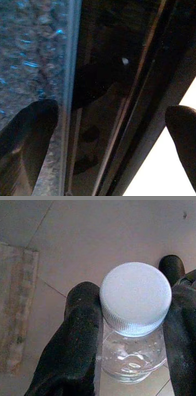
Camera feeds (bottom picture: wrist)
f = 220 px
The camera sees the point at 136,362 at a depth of 12.7 centimetres.
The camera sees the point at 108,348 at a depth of 11.7 centimetres.
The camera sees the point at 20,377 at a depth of 79.7 centimetres.
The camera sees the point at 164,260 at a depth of 60.5 centimetres.
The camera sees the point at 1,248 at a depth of 71.3 centimetres.
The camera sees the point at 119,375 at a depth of 13.8 centimetres.
